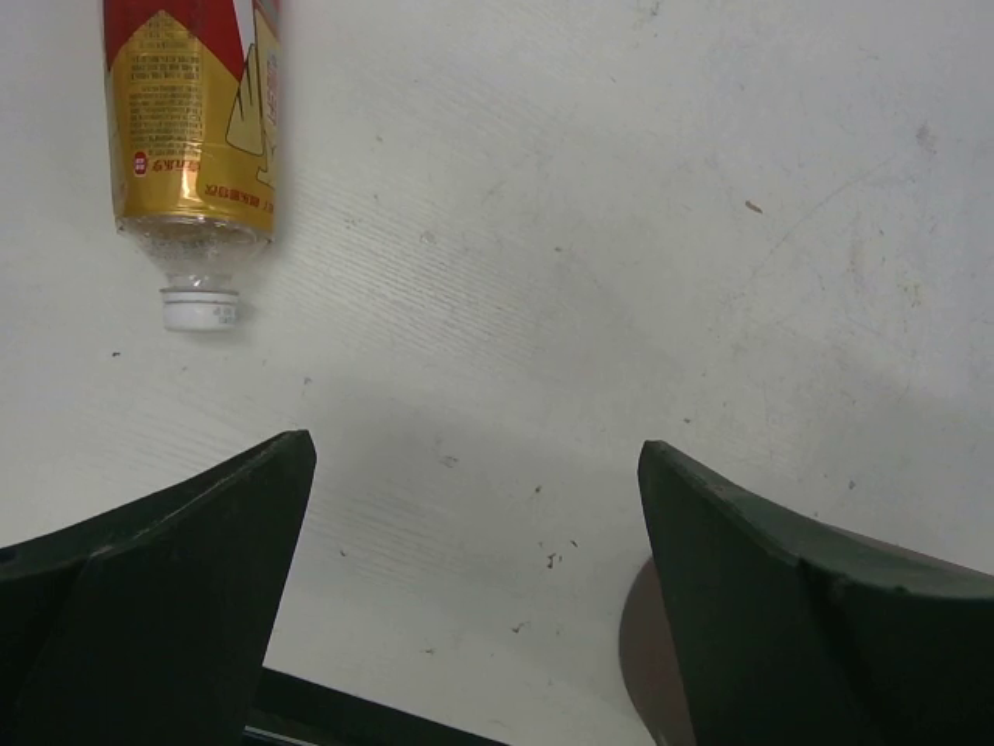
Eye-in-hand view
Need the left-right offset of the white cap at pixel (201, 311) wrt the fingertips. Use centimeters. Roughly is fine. 12 cm to the left or so.
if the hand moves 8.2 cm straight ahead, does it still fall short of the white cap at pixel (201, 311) Yes.
